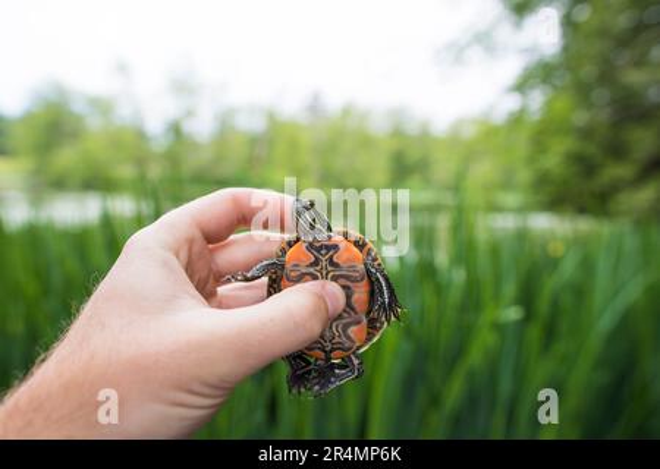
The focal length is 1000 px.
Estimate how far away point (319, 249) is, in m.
0.46
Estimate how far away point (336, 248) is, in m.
0.46
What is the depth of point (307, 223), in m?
0.47
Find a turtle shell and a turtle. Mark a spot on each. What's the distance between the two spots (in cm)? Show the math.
Turtle shell: pixel (352, 283), depth ≈ 46.7 cm
Turtle: pixel (355, 285), depth ≈ 46.6 cm
Gap across the image ≈ 0.1 cm
Depth gap = 46.7 - 46.6 = 0.1 cm
Straight-line distance = √(gap across the image² + depth gap²) = √(0.1² + 0.1²) = 0.1 cm
